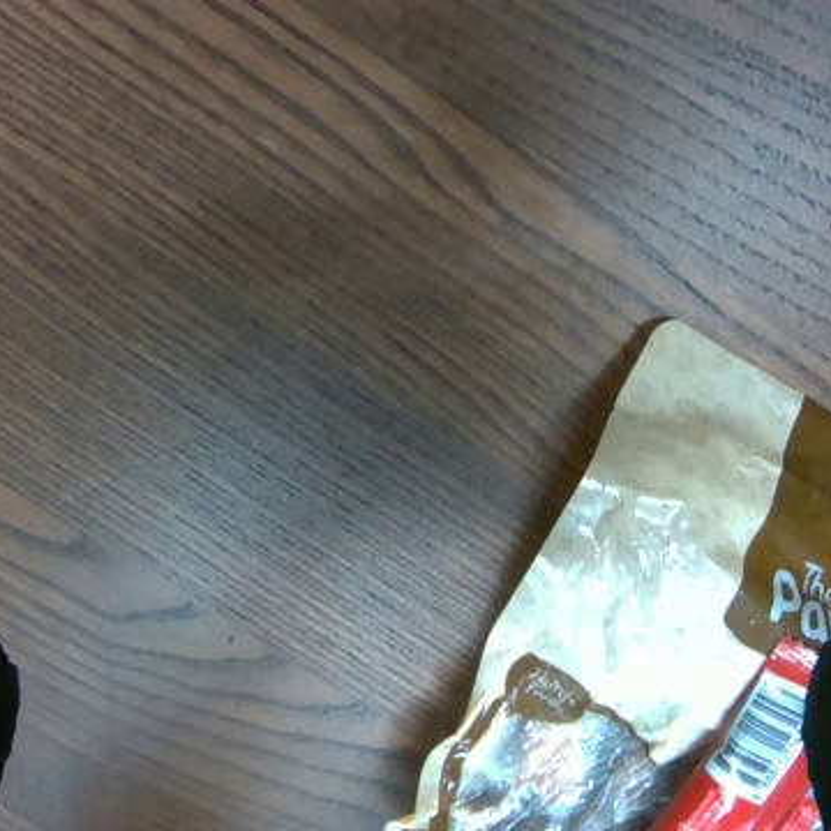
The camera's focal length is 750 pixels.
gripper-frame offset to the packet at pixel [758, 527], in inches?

right 3.6, down 1.5 and forward 3.5

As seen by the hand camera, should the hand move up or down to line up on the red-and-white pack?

down

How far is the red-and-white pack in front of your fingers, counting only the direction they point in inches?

2.2

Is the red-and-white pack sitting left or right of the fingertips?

right

